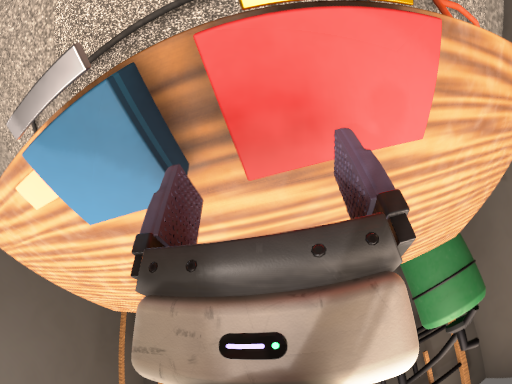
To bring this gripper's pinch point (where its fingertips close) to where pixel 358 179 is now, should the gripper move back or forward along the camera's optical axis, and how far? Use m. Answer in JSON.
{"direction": "back", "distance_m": 0.045}

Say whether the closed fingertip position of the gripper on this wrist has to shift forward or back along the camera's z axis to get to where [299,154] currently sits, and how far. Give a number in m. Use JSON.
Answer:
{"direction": "forward", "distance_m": 0.028}

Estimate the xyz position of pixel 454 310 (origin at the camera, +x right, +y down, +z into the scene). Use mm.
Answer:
(1280, 764, 743)

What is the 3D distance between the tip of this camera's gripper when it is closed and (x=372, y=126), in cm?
9.9

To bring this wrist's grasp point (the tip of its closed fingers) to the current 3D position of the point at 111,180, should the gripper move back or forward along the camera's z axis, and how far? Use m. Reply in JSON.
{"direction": "forward", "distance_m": 0.021}

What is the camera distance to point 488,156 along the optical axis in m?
0.264

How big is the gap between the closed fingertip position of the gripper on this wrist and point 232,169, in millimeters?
101

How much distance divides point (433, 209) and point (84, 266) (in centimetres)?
89.8

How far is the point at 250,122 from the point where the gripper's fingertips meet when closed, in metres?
0.032

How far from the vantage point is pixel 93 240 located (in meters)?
0.304

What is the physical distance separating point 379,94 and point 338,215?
234mm

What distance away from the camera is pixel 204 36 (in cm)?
8.8

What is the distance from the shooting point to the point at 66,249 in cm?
32.5

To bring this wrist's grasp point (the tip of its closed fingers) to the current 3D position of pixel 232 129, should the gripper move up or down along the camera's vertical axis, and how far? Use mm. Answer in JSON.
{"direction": "up", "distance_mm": 27}

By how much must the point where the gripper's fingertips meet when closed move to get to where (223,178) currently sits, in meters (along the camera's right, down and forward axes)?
(-0.040, 0.000, 0.105)

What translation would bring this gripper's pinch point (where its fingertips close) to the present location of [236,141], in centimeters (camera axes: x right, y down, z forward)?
(-1.6, -2.1, 1.3)

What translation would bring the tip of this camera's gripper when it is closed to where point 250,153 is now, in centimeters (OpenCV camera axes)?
(-0.7, -1.4, 2.2)

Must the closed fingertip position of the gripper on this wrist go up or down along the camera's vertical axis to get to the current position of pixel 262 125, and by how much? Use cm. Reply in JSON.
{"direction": "up", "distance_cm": 3.0}

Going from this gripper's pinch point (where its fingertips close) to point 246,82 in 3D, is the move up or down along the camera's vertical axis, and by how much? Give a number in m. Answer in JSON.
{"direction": "up", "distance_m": 0.050}

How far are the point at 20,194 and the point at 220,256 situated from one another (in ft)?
1.355
